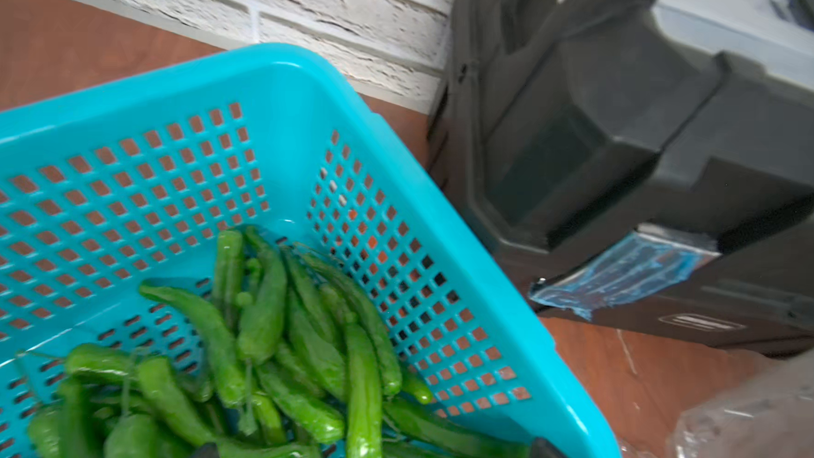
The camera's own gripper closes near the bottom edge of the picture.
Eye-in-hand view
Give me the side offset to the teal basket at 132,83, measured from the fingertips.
Roughly 11.5 cm to the left for the teal basket at 132,83.
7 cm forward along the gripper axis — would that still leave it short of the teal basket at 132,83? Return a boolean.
True
